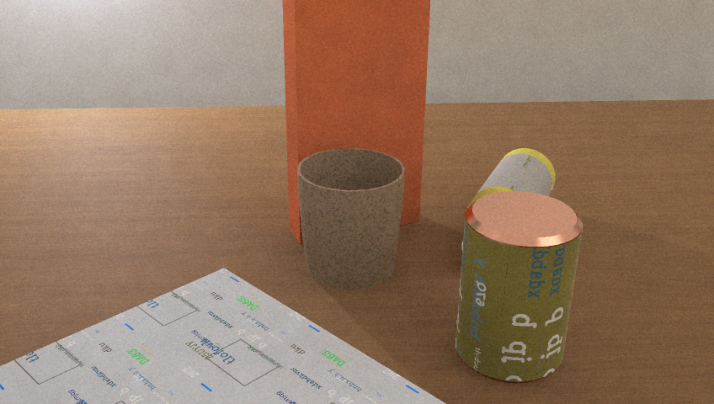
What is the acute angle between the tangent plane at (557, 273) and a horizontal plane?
about 90 deg
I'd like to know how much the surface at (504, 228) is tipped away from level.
about 1 deg
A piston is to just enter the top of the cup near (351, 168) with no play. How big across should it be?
about 3.1 in
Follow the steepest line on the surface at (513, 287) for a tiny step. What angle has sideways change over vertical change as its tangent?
about 0 deg
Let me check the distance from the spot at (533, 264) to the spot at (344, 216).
about 6.5 in
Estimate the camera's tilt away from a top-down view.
about 64 deg
